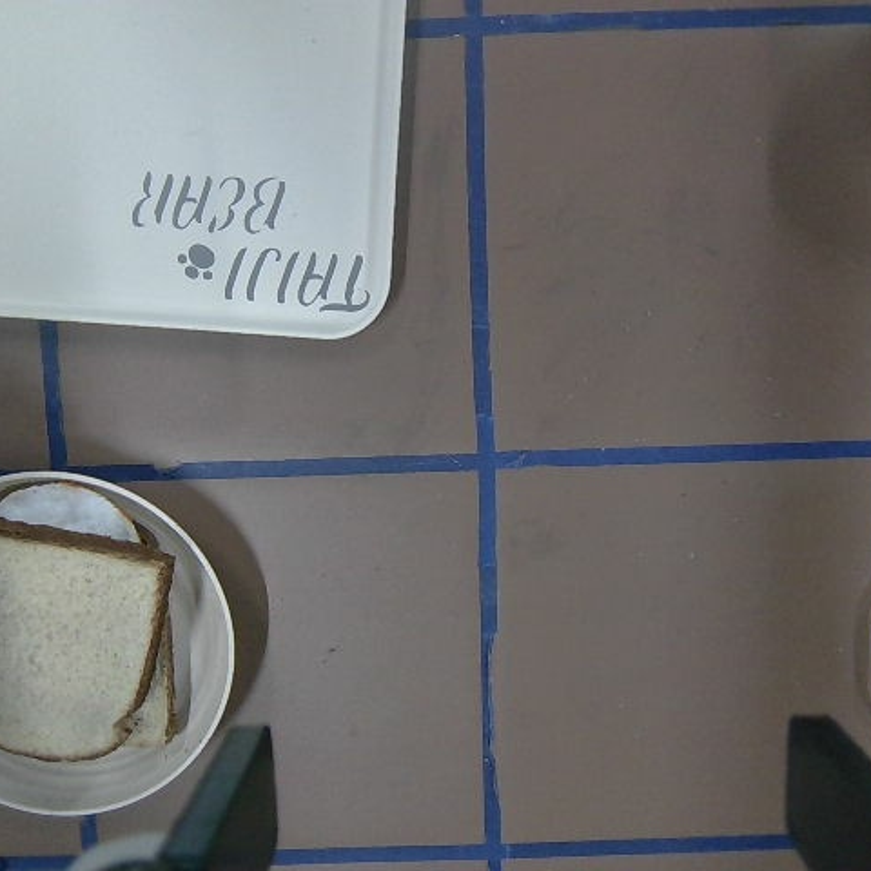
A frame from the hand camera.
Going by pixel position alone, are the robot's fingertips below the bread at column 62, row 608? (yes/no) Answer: yes
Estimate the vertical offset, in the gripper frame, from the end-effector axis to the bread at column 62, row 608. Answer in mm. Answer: 67 down
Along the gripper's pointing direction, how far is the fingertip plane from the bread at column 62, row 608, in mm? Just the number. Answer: 286
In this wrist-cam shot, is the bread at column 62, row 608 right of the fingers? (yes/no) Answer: no
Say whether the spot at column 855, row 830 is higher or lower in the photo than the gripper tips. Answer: lower
